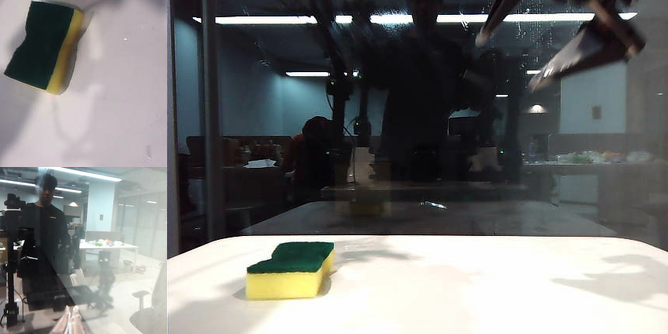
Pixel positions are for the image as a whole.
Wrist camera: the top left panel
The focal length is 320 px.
width of the sponge at 44,46 in scene ... 71 mm
camera-to-sponge at 44,46 distance ... 388 mm
the sponge at 44,46 size along longest axis ... 106 mm
